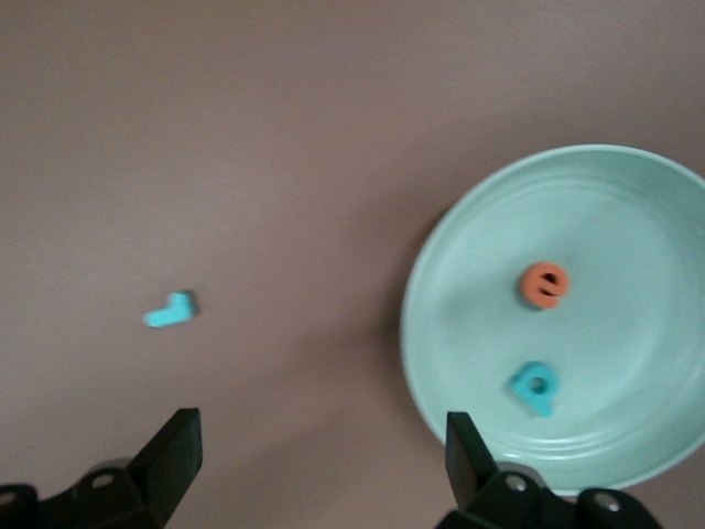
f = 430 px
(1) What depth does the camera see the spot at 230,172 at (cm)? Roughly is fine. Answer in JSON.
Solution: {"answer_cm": 24}
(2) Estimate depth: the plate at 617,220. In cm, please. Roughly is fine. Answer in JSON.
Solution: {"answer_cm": 24}
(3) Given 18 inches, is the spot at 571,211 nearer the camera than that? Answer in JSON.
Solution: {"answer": true}
